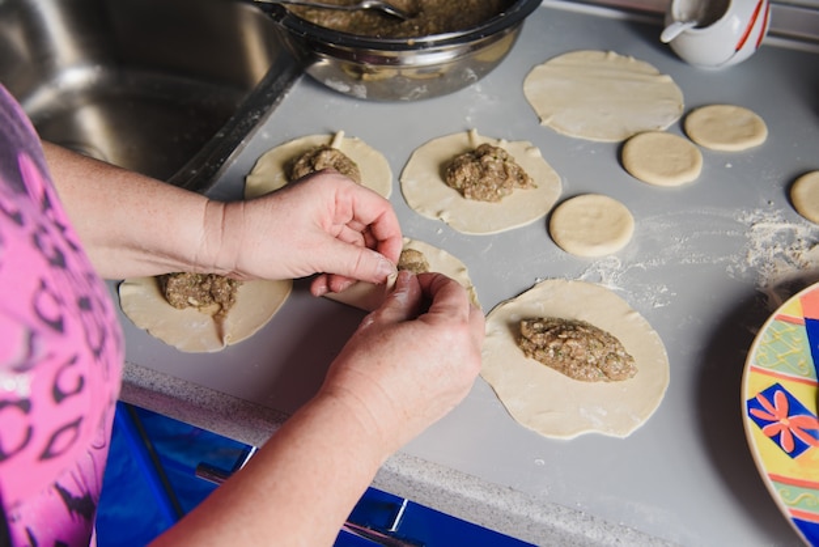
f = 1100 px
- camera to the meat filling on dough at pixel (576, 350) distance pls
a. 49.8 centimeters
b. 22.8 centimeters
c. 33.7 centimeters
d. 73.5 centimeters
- d
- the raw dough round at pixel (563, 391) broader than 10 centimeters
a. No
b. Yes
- b
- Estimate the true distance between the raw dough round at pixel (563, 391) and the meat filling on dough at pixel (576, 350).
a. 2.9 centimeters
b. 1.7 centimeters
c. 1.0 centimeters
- a
